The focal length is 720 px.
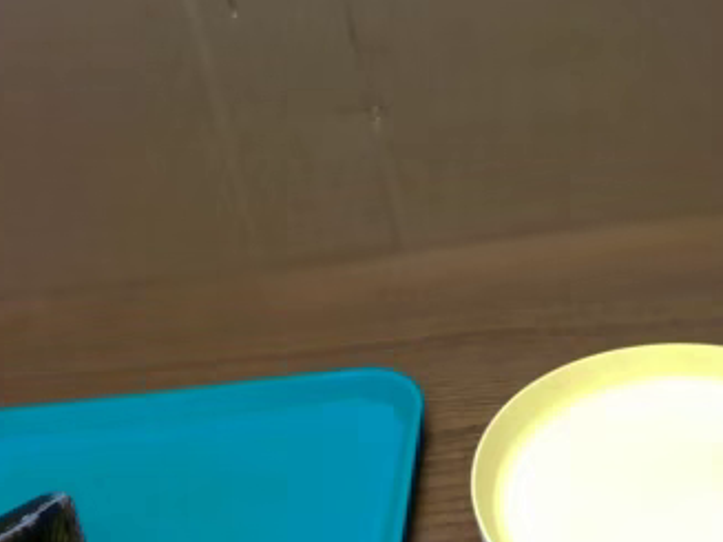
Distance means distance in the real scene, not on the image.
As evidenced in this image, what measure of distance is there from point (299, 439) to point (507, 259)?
24.2cm

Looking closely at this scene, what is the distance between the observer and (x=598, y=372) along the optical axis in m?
0.37

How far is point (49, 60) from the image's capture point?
26.44 inches

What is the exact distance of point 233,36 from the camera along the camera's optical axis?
616 mm

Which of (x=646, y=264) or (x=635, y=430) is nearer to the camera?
(x=635, y=430)

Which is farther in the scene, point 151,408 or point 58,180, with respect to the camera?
point 58,180

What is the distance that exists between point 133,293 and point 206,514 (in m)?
0.37

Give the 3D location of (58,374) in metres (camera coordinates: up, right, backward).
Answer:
(-0.084, -0.242, -0.598)

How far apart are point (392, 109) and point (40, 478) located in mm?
377

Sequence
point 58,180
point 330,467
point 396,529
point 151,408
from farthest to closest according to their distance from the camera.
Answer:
1. point 58,180
2. point 151,408
3. point 330,467
4. point 396,529

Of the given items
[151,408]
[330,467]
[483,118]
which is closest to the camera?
[330,467]

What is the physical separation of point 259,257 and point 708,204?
40.9cm

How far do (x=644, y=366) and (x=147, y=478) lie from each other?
0.29m

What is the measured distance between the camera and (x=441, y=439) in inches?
15.71

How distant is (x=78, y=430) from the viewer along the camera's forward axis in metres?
0.50

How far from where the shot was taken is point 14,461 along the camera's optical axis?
0.49m

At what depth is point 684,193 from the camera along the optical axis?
1.870 feet

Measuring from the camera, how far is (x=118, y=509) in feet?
1.37

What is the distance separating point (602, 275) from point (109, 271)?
49.8 centimetres

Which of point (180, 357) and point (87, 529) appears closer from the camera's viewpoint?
point (87, 529)

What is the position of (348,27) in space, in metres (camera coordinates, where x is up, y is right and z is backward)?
(0.198, -0.009, -0.586)

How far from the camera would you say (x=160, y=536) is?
388 mm

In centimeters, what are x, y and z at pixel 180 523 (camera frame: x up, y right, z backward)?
(-13.5, -9.6, -39.3)
